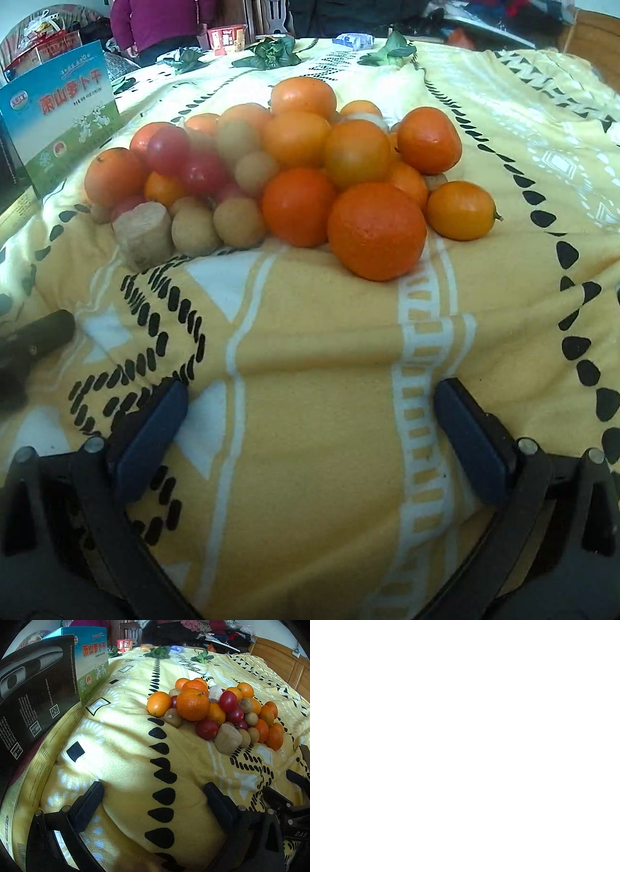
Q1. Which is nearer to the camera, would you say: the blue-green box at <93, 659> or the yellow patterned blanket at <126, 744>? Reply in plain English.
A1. The yellow patterned blanket sits closer.

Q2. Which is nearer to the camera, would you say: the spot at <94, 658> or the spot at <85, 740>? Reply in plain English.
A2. The spot at <85, 740> sits closer.

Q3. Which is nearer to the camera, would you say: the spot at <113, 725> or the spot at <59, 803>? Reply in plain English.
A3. The spot at <59, 803> sits closer.

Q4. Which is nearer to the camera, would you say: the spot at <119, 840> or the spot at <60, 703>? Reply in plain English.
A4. The spot at <119, 840> sits closer.

